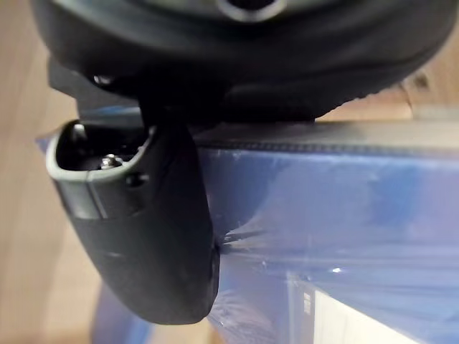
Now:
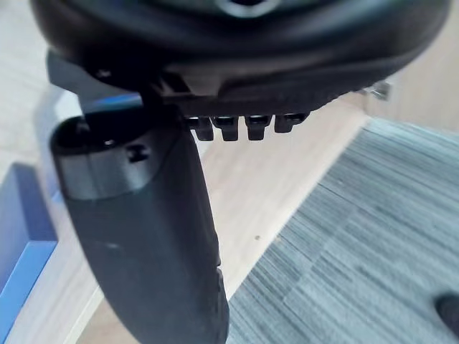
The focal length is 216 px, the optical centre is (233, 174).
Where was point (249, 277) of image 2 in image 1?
hidden
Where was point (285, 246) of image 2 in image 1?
hidden
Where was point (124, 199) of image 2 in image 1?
on the gripper
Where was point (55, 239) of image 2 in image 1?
hidden
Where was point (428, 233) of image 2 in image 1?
out of view
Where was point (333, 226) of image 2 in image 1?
hidden
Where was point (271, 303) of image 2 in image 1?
hidden
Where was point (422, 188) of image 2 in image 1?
out of view
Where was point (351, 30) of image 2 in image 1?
on the gripper
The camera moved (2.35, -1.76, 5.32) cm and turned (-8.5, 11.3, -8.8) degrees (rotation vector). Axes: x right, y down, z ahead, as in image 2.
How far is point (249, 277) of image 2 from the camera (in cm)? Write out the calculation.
Match in image 1: hidden, so can't triangulate
Depth ≈ 62.2 cm
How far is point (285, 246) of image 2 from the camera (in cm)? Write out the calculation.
Match in image 1: hidden, so can't triangulate
Depth ≈ 59.1 cm
